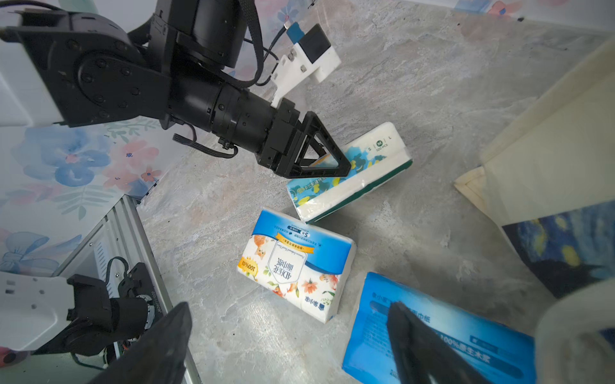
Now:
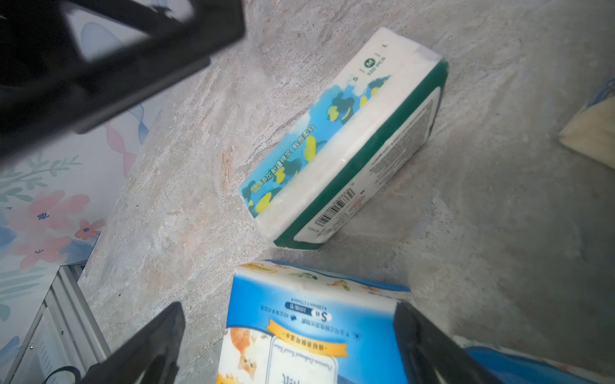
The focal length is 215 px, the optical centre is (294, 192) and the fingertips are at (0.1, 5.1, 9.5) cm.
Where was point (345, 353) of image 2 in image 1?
[312, 252]
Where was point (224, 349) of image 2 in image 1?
[248, 245]
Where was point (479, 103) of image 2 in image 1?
[423, 155]
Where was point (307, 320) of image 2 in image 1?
[297, 235]
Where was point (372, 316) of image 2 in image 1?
[330, 238]
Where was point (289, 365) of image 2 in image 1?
[283, 254]
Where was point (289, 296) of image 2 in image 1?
[290, 223]
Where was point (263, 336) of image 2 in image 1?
[272, 240]
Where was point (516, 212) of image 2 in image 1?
[424, 217]
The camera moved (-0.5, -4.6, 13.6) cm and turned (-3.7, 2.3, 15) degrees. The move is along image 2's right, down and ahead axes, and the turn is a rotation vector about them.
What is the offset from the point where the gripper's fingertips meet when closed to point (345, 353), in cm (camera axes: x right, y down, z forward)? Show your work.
Match in image 1: (312, 252)
Lens distortion: small
With the camera's turn undone = (312, 252) rotated by (3.7, -2.3, -15) degrees = (316, 232)
Shift in y = 232 − 353 = -121 px
Pixels from centre = 232 − 192 = 40 px
Depth = (focal length × move down − pixels from centre × move ahead) / shift = (215 × (-4.6) − 40 × 13.6) / (-121) = (-989 − 544) / (-121) = -1533 / (-121) = 12.7 cm
Right of the camera ≈ 3.0 cm
Down from the camera ≈ 9.0 cm
Offset = (right, down, depth) − fingertips = (3.0, 9.0, 12.7) − (0.1, 5.1, 9.5) = (2.9, 3.9, 3.2) cm
Would closing now pinch that exact spot? no
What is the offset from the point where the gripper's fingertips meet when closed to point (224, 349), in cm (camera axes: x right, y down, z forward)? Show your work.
Match in image 1: (248, 245)
Lens distortion: small
With the camera's turn undone = (248, 245) rotated by (3.7, -2.3, -15) degrees = (253, 242)
Shift in y = 242 − 349 = -107 px
Pixels from centre = 242 − 192 = 50 px
Depth = (focal length × move down − pixels from centre × move ahead) / shift = (215 × (-4.6) − 50 × 13.6) / (-107) = (-989 − 680) / (-107) = -1669 / (-107) = 15.6 cm
Right of the camera ≈ -5.0 cm
Down from the camera ≈ 10.7 cm
Offset = (right, down, depth) − fingertips = (-5.0, 10.7, 15.6) − (0.1, 5.1, 9.5) = (-5.1, 5.6, 6.1) cm
Would closing now pinch that exact spot? no
